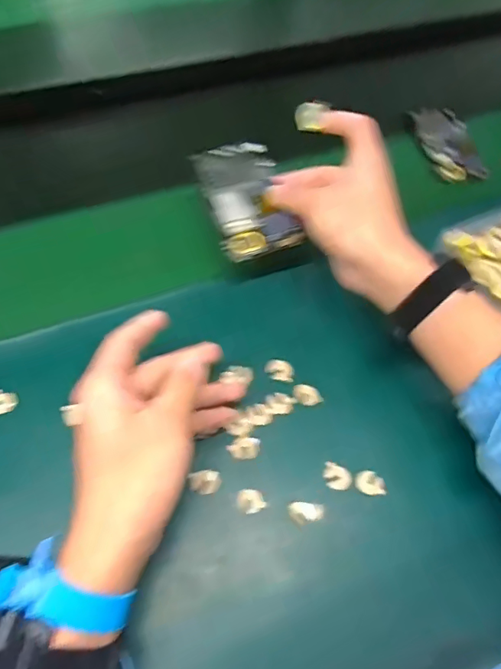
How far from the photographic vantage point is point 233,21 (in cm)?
84.0

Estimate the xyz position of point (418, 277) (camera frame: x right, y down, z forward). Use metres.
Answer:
(0.120, -0.041, 0.353)

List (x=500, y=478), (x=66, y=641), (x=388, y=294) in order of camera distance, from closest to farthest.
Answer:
(x=66, y=641)
(x=500, y=478)
(x=388, y=294)

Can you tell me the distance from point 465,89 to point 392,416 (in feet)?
2.809

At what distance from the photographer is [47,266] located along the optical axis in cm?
60.7

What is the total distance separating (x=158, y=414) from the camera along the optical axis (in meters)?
0.290

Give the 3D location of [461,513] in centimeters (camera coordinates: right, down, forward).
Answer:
(16.4, 13.8, 37.5)

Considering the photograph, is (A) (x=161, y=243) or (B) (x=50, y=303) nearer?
(B) (x=50, y=303)

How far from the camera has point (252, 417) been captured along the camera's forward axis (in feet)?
1.281

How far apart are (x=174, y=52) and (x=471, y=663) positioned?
934 mm

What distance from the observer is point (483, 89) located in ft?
3.159

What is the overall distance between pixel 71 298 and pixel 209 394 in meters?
0.355

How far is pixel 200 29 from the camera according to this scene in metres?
0.850

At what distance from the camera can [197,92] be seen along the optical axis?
0.893 metres

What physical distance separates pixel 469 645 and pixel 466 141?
537 mm

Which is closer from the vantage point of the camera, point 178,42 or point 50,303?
point 50,303

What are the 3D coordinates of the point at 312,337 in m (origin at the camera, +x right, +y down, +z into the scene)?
(0.055, 0.003, 0.435)

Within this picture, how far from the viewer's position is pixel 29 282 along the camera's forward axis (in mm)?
590

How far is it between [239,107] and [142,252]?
378 mm

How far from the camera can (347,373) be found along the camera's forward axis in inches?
16.74

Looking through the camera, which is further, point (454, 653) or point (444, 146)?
point (444, 146)

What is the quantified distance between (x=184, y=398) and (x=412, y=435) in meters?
0.202

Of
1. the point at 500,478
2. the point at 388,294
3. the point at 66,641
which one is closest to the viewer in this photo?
the point at 66,641
